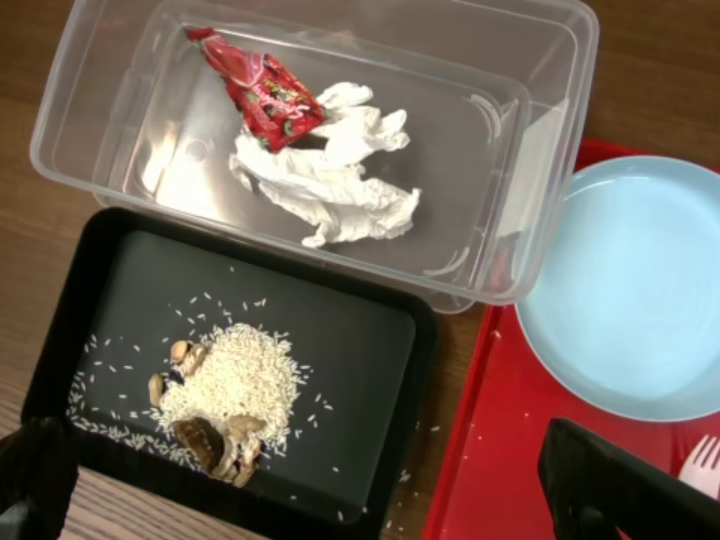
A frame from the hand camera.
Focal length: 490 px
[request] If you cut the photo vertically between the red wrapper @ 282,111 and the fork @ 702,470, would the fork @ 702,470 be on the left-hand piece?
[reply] no
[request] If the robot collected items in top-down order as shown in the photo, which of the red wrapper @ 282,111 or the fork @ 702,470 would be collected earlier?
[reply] the red wrapper
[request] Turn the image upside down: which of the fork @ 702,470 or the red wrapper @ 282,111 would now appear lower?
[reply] the red wrapper
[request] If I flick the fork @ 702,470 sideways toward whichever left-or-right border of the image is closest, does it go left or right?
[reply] right
